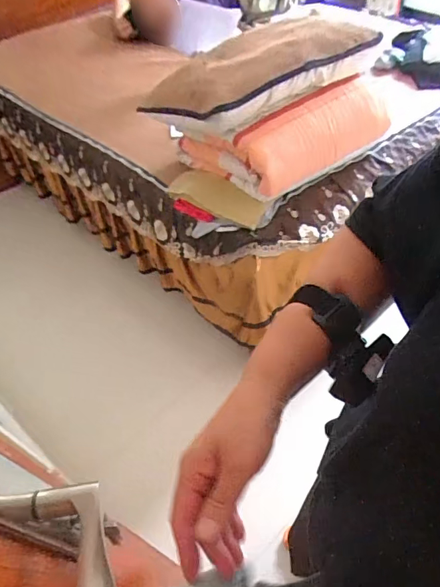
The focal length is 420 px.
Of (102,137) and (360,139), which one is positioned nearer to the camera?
(360,139)

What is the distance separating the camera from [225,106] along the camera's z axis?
1.154 meters

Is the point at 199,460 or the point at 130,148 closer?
the point at 199,460

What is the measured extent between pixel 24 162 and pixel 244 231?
55.18 inches

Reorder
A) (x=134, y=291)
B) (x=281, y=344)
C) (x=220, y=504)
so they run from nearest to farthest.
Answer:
(x=220, y=504), (x=281, y=344), (x=134, y=291)

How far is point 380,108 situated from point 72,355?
1.373 meters

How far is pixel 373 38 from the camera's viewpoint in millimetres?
1319

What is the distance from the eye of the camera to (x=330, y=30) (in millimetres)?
1379

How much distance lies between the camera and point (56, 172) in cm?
191.6

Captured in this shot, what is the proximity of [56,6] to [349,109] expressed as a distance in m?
1.737

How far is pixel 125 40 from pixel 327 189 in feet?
4.407

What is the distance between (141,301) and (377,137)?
1068mm

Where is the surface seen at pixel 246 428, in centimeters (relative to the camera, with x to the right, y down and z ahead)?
(2.1, 10.1, 29.6)

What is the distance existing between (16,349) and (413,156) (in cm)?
155.7

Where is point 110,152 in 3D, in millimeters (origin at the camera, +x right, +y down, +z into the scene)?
(-345, -446, 1635)

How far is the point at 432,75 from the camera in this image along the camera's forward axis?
175.2 centimetres

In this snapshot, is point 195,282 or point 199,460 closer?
point 199,460

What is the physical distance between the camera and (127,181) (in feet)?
5.146

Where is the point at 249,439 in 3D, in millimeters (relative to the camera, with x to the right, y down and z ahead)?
(23, 108, 291)

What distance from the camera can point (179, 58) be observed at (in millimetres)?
2115

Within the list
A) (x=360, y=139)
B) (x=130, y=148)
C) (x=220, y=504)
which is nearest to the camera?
(x=220, y=504)

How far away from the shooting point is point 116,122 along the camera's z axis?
163.2cm

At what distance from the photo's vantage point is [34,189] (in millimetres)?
2321
